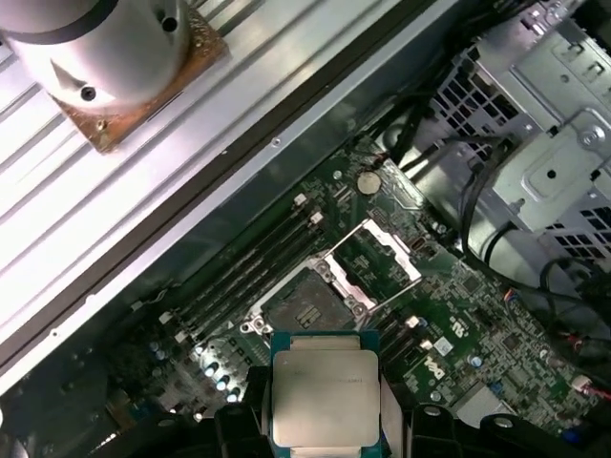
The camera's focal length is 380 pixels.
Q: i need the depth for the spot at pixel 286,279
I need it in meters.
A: 0.322
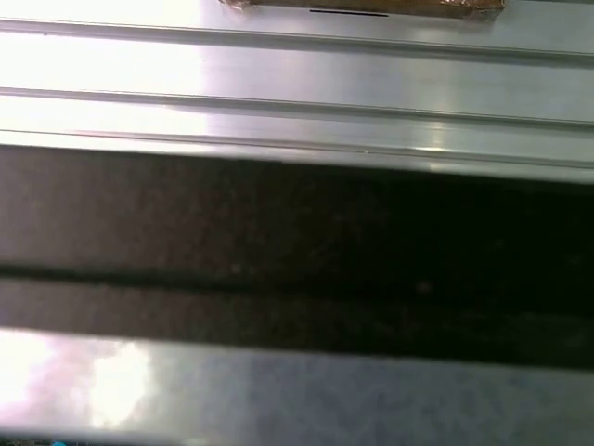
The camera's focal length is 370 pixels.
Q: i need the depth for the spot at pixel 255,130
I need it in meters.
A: 0.207
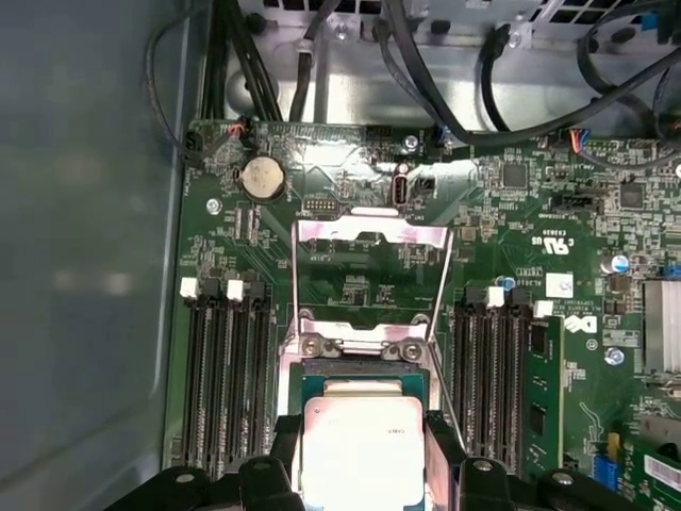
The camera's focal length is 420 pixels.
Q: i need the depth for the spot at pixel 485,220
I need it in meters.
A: 0.205
